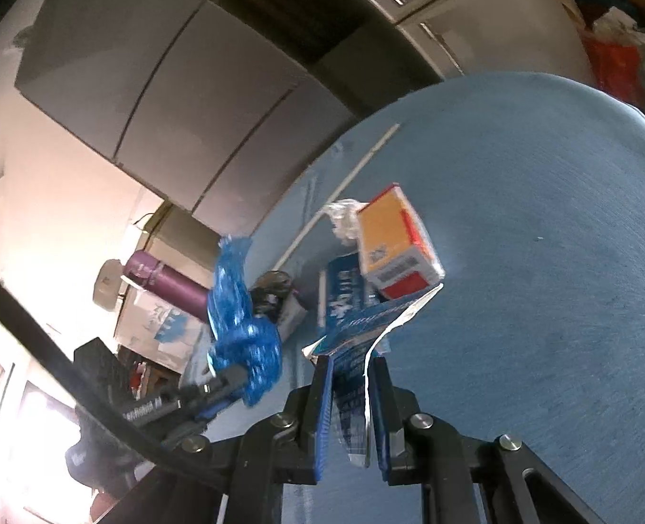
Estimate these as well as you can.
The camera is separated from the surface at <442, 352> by 7.3 inches.
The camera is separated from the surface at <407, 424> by 2.8 inches.
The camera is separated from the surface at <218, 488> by 2.1 inches.
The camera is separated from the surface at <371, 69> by 46.9 inches.
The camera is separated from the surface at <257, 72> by 23.7 inches.
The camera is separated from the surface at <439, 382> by 6.8 inches.
